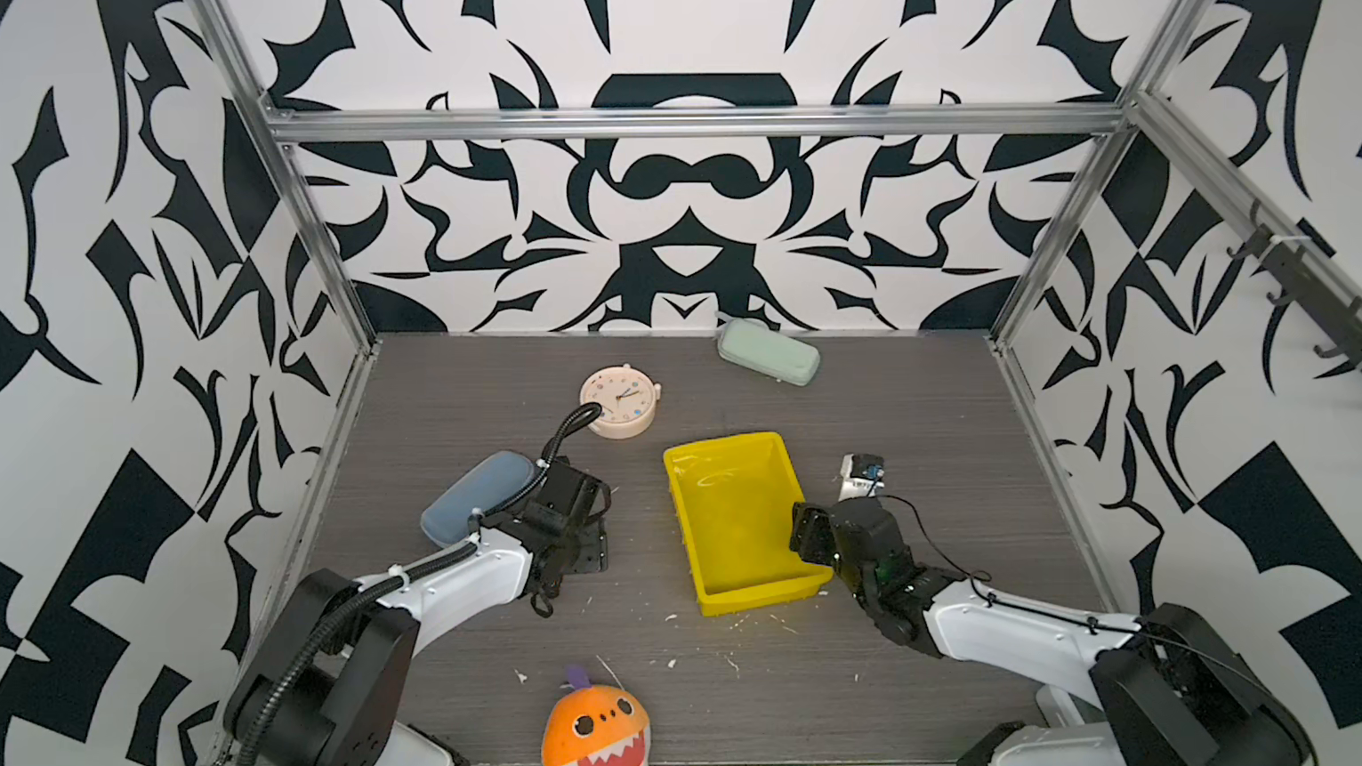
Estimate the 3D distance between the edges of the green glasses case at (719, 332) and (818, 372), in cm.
18.8
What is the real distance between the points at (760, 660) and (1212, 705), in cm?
48.9
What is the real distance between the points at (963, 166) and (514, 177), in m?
0.690
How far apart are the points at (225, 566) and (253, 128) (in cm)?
60.4
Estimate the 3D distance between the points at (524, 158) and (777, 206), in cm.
40.4
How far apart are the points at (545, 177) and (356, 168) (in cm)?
28.5
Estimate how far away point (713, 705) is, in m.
0.834
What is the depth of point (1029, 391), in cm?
121.4
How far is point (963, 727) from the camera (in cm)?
81.2
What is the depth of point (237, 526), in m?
0.920
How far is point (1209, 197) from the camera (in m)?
0.786
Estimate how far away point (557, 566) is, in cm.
70.1
